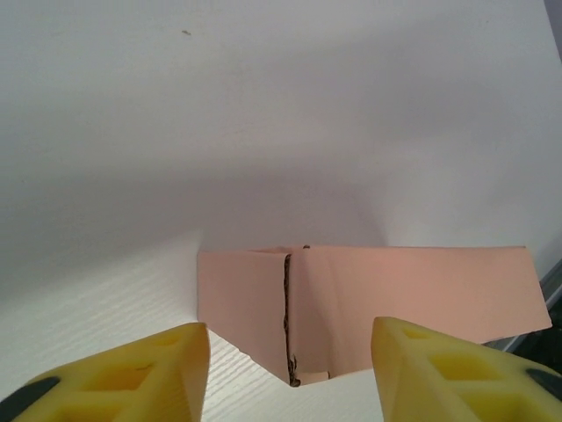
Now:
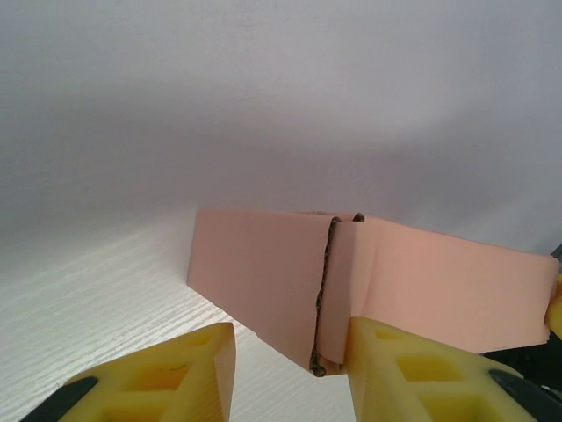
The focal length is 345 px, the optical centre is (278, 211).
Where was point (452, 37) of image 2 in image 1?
[421, 62]
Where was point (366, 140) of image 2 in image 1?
[350, 156]
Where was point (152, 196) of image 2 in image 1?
[167, 213]
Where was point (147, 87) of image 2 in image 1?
[158, 128]
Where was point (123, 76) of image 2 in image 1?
[139, 121]
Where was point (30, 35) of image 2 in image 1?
[71, 98]
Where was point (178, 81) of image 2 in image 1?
[183, 121]
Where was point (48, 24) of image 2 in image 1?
[83, 89]
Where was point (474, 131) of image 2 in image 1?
[456, 141]
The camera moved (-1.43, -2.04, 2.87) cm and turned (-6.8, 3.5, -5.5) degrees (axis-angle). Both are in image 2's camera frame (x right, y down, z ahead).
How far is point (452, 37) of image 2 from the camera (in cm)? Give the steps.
Match in image 1: (421, 62)
Lens distortion: small
Without the rotation = (421, 62) rotated by (6.8, -3.5, 5.5) degrees = (420, 29)
Parallax in x = 420 − 452 = -32 px
Pixels from centre = 420 − 278 = 142 px
Depth = (focal length × move right − pixels from centre × move ahead) / parallax = (345 × (-1.43) − 142 × 2.87) / (-32) = (-493.35 − 407.54) / (-32) = -900.89 / (-32) = 28.2 cm
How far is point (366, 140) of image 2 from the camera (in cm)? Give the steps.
Match in image 1: (350, 156)
Lens distortion: small
Without the rotation = (350, 156) rotated by (6.8, -3.5, 5.5) degrees = (337, 120)
Parallax in x = 337 − 366 = -29 px
Pixels from centre = 337 − 278 = 59 px
Depth = (focal length × move right − pixels from centre × move ahead) / parallax = (345 × (-1.43) − 59 × 2.87) / (-29) = (-493.35 − 169.33) / (-29) = -662.68 / (-29) = 22.9 cm
